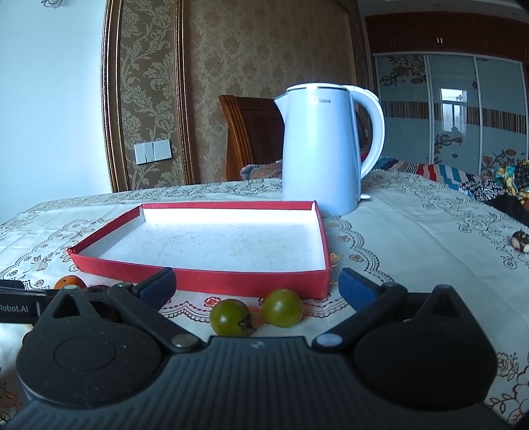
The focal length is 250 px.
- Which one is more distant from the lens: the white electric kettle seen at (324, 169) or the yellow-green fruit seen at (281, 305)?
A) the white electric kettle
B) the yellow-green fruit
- A
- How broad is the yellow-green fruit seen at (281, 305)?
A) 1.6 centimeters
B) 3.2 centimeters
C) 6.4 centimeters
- B
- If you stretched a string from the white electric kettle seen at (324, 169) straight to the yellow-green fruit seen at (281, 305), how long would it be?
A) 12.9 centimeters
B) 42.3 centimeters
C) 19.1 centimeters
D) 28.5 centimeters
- D
